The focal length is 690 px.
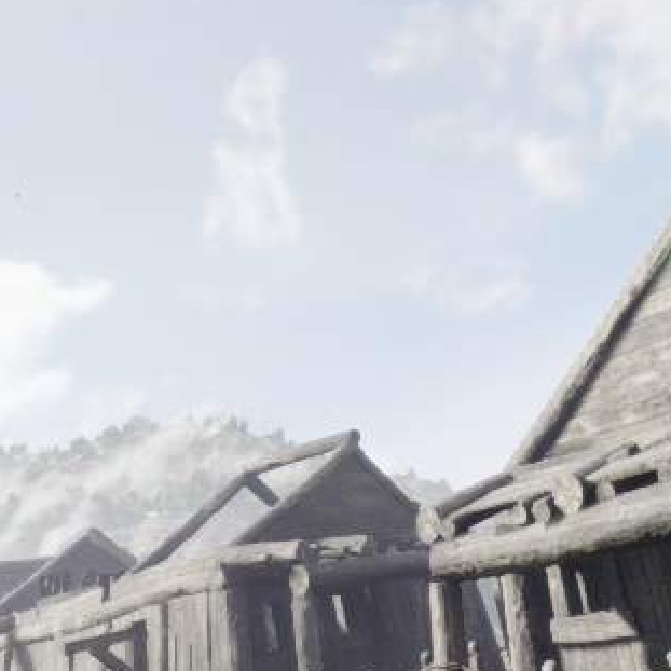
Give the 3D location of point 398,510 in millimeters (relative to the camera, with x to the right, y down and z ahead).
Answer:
(1931, 4963, 21232)

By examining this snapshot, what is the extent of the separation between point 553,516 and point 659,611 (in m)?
2.36

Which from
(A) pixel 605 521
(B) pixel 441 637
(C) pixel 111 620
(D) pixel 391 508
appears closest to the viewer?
(A) pixel 605 521

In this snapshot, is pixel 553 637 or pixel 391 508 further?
pixel 391 508

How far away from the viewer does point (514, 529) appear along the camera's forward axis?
9.40 metres

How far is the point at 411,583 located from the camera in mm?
20282

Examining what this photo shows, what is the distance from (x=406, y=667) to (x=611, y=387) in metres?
11.0

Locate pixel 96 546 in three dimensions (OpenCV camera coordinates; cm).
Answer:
(-923, 798, 2925)

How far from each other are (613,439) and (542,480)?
1682 millimetres

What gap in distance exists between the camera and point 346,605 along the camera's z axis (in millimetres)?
18471

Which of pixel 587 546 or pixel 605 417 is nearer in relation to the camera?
pixel 587 546

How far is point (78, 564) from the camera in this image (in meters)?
28.6

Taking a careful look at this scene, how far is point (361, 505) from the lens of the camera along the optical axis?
65.9ft

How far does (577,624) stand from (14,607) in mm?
22295

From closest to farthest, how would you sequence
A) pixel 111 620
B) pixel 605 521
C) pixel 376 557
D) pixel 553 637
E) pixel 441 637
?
pixel 605 521 → pixel 441 637 → pixel 553 637 → pixel 376 557 → pixel 111 620

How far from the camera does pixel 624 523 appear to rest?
796 cm

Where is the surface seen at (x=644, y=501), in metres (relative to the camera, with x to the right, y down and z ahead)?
(3.46, 1.80, 7.86)

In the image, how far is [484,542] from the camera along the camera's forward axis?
30.6 feet

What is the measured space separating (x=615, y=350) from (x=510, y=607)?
13.8 ft

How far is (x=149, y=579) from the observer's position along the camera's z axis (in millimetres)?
17854

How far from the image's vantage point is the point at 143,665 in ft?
45.3

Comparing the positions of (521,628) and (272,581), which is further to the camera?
(272,581)

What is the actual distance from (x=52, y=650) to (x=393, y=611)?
29.6ft
